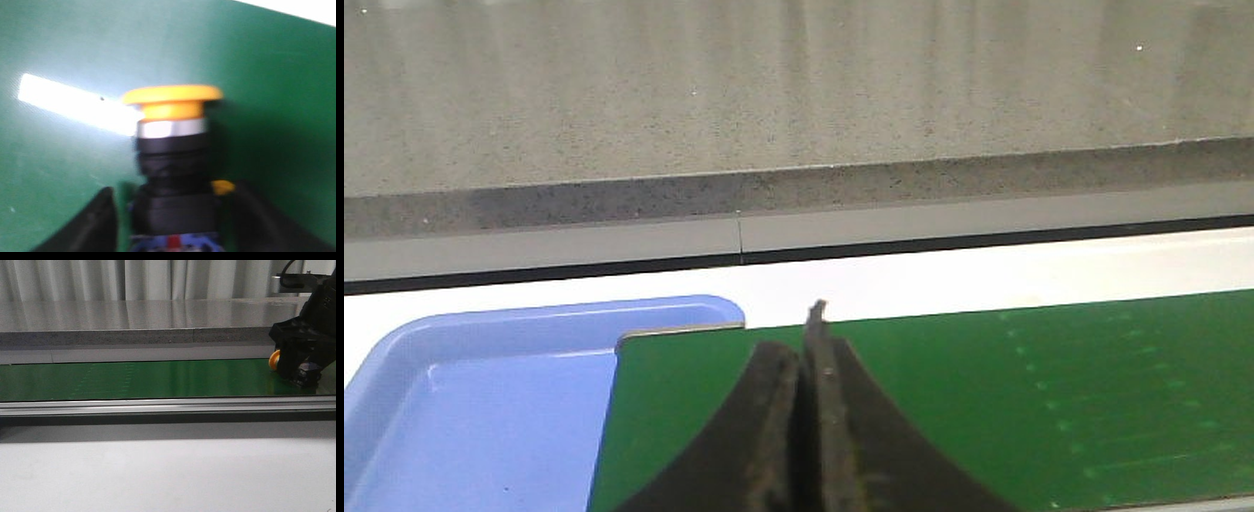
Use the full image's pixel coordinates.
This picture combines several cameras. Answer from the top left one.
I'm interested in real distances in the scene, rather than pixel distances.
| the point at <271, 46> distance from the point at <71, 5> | 0.09 m |
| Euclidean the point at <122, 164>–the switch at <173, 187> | 0.04 m |
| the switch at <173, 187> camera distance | 0.10 m |
